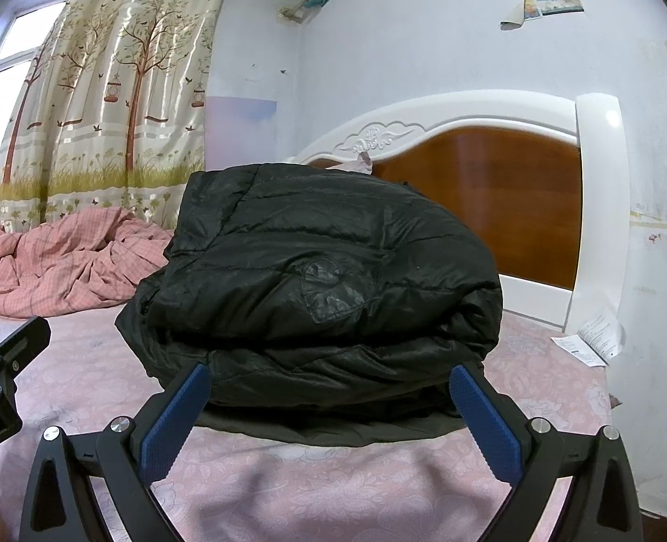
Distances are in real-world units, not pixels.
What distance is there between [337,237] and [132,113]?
1408 mm

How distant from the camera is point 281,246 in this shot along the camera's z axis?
0.567 feet

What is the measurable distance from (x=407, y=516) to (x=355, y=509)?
0.031m

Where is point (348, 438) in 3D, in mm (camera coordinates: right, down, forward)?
(11, 124, 188)

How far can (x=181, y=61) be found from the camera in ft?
3.300

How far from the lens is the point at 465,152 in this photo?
57.9 centimetres

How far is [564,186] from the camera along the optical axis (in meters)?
0.393

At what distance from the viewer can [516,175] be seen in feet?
1.577

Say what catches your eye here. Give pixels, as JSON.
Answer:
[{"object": "paper sheet", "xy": [595, 338]}]

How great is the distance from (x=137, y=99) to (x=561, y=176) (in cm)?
158.8

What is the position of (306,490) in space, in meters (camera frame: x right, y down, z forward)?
(-0.016, 0.135, 0.140)

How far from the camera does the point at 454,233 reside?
0.170 meters

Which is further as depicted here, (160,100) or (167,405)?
(160,100)

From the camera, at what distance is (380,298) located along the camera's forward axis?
5.68 inches

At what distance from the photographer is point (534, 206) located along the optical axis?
17.85 inches

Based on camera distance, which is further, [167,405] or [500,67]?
[500,67]

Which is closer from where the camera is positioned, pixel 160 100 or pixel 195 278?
pixel 195 278

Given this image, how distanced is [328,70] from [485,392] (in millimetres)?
1430
